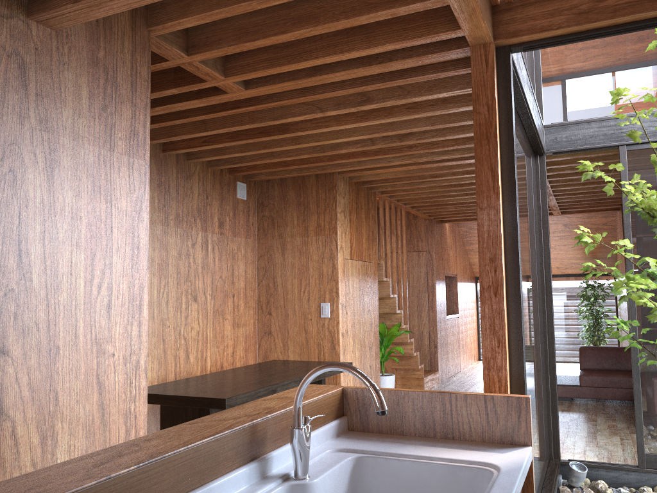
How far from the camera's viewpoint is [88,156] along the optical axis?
1.97 metres

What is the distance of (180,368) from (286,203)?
176 centimetres

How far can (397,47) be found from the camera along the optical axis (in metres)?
2.48

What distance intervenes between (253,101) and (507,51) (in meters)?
1.42

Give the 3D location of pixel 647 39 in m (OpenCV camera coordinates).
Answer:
(2.24, -1.52, 4.10)

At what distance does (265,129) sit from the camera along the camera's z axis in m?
3.82

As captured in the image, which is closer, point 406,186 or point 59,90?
point 59,90

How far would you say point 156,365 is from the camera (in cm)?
400

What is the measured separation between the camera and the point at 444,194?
6.07 metres

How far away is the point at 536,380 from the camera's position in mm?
3504

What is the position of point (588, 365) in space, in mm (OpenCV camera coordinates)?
(2969, 1370, 6732)

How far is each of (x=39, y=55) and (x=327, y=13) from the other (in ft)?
3.48

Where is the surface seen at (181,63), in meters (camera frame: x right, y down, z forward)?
(-0.72, -0.85, 2.60)

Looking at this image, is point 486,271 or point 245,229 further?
point 245,229

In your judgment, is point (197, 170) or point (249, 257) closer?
point (197, 170)

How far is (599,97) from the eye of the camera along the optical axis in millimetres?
4208

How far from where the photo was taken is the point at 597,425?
524 centimetres

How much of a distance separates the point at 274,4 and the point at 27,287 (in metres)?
1.29

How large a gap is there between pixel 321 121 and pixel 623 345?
6923 mm

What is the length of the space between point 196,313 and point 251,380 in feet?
3.76

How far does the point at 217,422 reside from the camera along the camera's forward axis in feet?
4.30

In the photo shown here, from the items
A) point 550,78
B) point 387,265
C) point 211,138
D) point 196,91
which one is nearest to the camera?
point 196,91

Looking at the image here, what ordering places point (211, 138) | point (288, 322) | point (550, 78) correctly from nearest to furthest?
point (211, 138) < point (550, 78) < point (288, 322)
